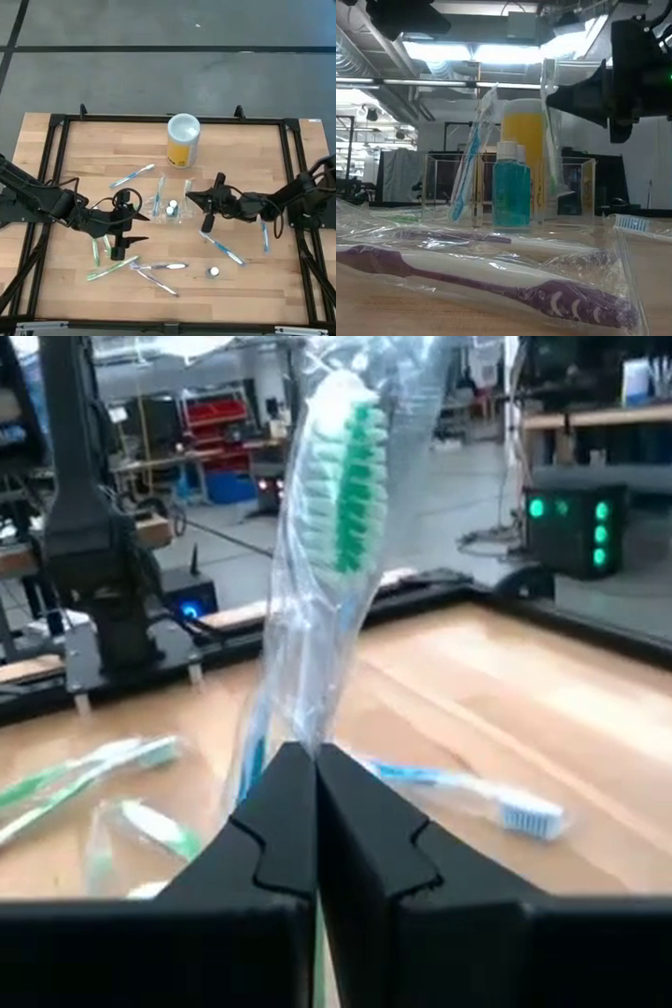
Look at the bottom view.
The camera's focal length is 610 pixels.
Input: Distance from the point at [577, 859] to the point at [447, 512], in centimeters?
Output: 528.4 cm
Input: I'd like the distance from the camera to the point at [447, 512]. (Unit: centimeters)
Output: 532.2 cm
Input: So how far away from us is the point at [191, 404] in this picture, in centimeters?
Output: 520.1 cm
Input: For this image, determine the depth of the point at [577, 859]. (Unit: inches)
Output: 12.1 in
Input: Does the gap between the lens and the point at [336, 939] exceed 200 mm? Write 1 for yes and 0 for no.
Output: 0
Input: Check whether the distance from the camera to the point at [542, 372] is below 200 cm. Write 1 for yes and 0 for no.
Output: 0
